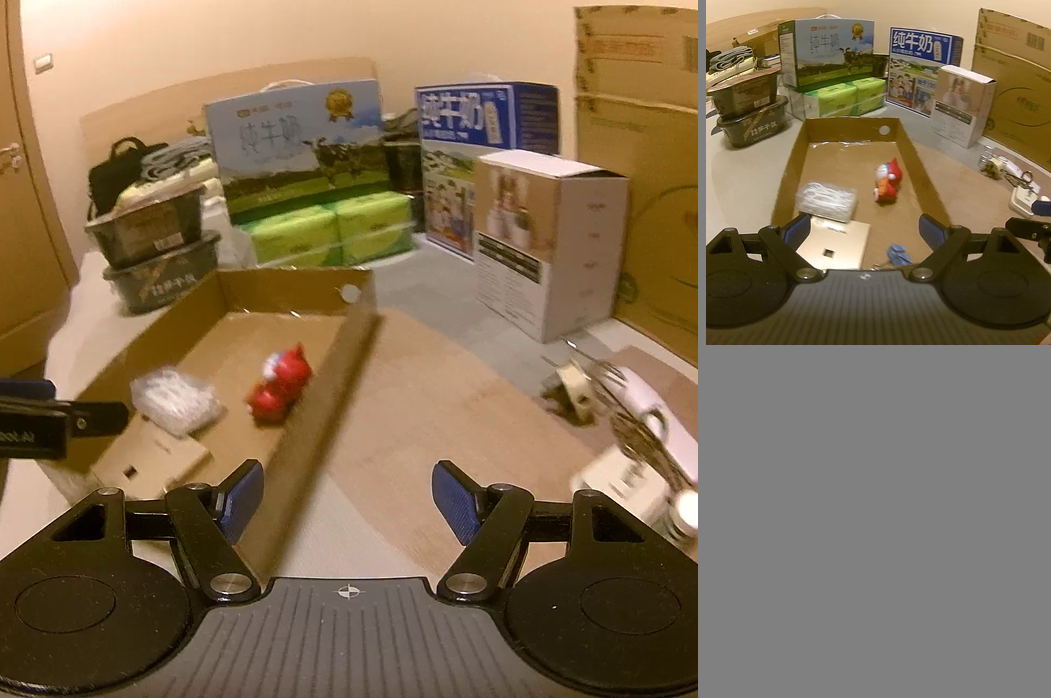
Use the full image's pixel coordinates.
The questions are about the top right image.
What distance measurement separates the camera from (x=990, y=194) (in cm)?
35.8

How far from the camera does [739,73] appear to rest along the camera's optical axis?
757 mm

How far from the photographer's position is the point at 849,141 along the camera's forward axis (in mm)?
452

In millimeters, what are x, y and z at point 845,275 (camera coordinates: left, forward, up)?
(11, 59, -34)

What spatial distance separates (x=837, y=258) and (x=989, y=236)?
0.650 feet

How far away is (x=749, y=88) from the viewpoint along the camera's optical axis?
35.8cm

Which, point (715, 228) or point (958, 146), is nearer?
point (715, 228)

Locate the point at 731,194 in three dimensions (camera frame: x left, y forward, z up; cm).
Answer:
(28.1, 30.2, -4.4)

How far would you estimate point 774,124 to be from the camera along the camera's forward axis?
18.04 inches

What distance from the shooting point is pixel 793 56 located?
0.39 metres

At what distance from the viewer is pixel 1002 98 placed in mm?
459

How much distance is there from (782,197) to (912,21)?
133.5 cm

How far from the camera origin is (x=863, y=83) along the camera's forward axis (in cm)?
54.7

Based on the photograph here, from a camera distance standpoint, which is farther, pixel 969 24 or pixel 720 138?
pixel 969 24

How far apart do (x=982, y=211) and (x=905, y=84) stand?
470 millimetres

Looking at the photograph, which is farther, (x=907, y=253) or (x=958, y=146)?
(x=958, y=146)

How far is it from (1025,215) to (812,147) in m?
0.48
